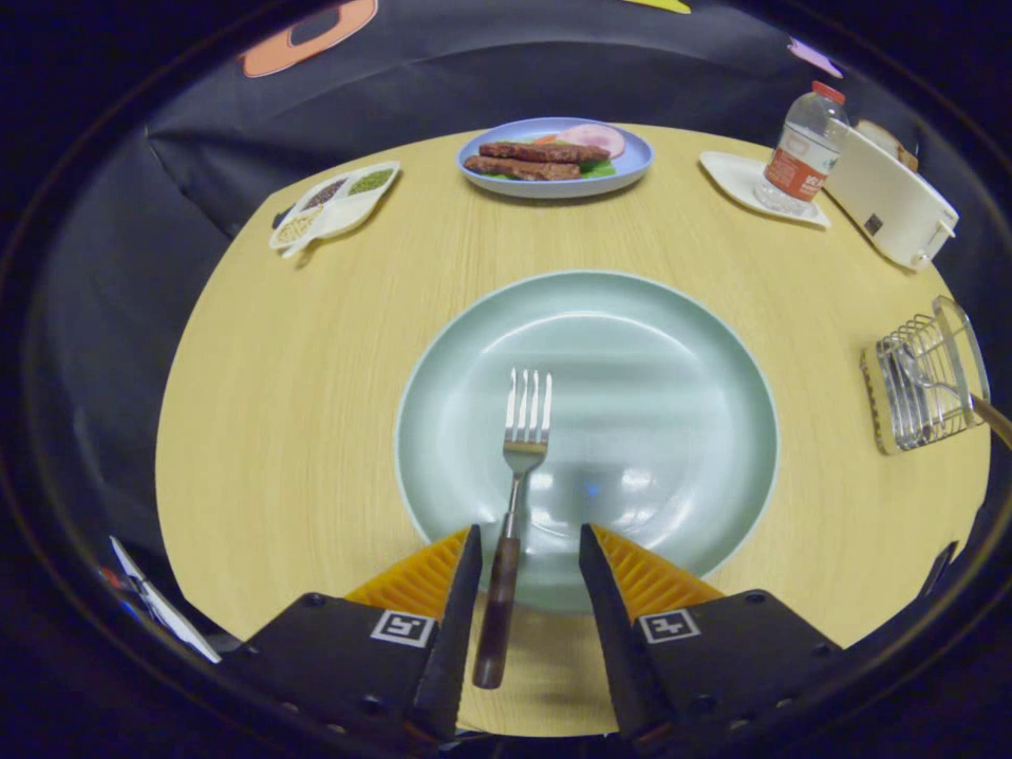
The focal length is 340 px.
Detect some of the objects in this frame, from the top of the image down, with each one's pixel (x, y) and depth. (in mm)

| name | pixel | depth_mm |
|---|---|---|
| grilled meat | [528, 152] | 258 |
| blue oval plate | [637, 158] | 275 |
| grilled meat | [525, 170] | 253 |
| white divided dish | [736, 176] | 273 |
| white divided dish | [343, 213] | 286 |
| fork with brown handle | [527, 423] | 193 |
| light green plate | [664, 436] | 182 |

